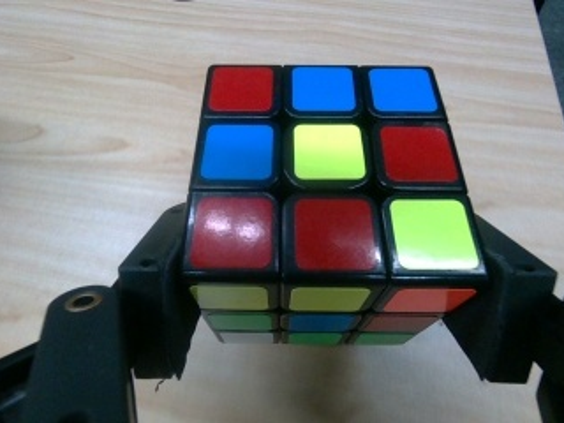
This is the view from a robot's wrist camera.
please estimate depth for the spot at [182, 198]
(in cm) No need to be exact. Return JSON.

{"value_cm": 18}

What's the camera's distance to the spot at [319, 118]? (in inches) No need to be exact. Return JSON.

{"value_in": 3}

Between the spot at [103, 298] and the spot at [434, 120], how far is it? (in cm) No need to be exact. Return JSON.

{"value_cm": 7}

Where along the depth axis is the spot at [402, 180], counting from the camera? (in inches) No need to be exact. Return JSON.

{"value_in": 3}

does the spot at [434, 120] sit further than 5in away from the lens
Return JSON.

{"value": false}

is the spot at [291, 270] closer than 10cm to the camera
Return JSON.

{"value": true}

